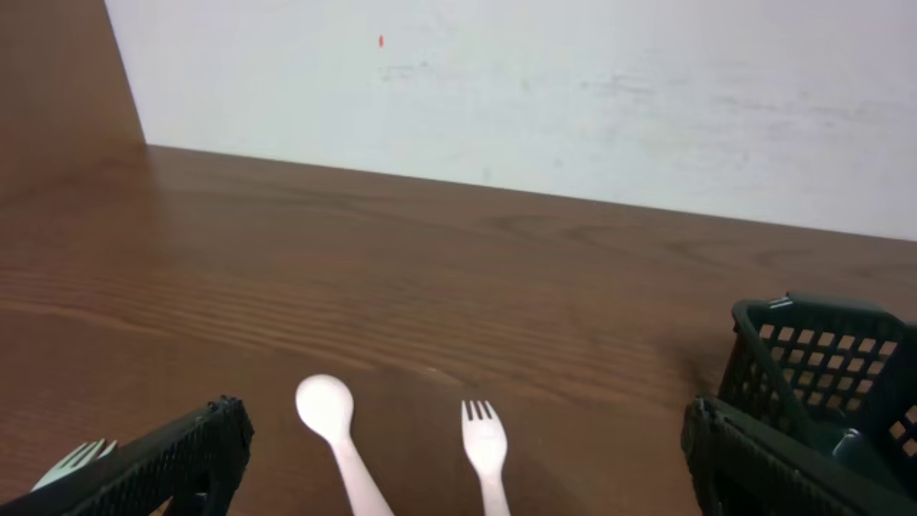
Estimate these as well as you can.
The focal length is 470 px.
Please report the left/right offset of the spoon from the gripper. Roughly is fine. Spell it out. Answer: left: nine centimetres
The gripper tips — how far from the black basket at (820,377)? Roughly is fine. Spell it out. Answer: thirty centimetres
